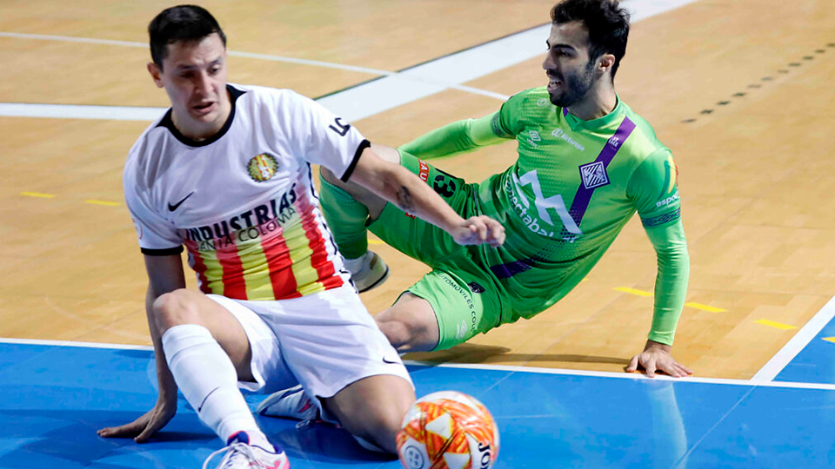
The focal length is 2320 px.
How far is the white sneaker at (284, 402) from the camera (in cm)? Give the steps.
Edges: (256, 408), (321, 418)
Real span across the line of sight ≈ 26.0 cm
Span in the image = √((321 − 256)² + (418 − 408)²) = 66 px
Distance = focal length × real span / span in the image = 2320 × 26.0 / 66 = 913.9 cm
